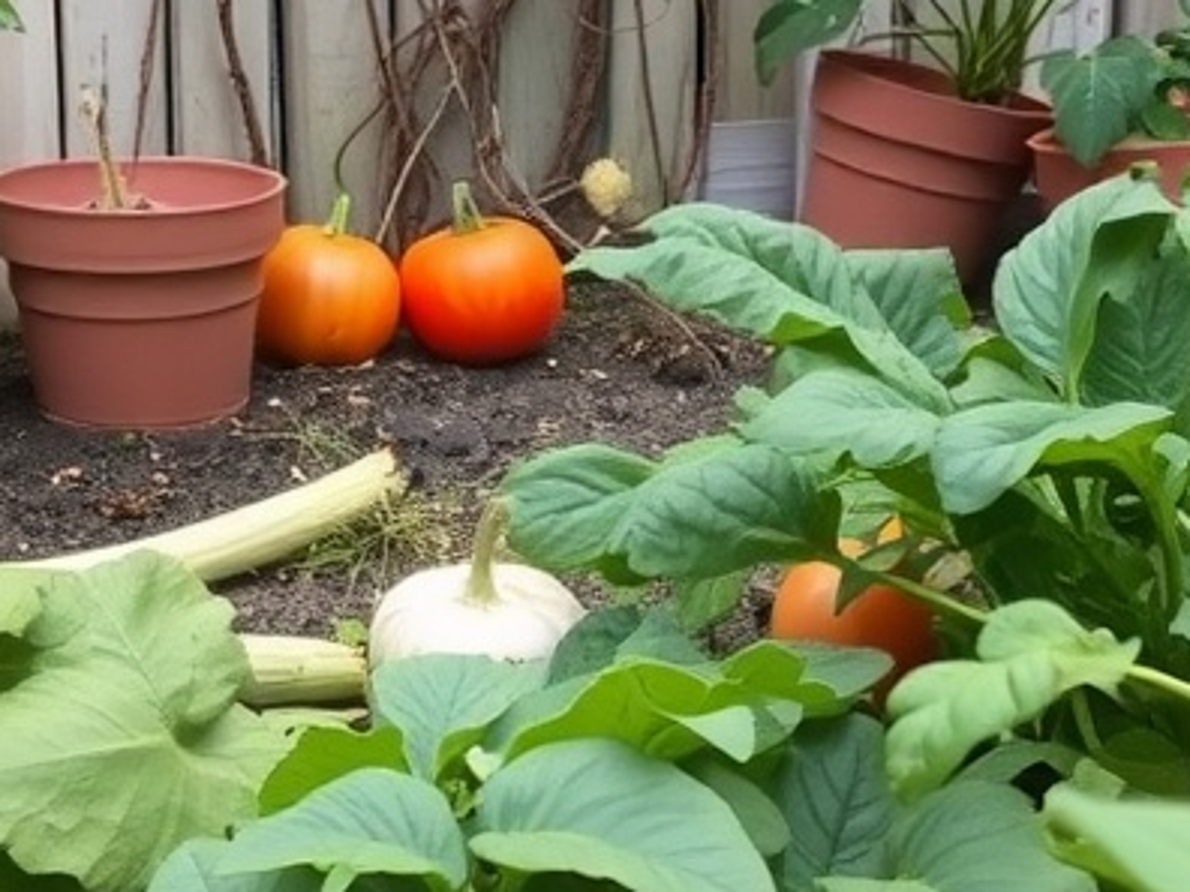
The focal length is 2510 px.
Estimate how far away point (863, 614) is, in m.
1.99
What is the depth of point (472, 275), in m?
3.50
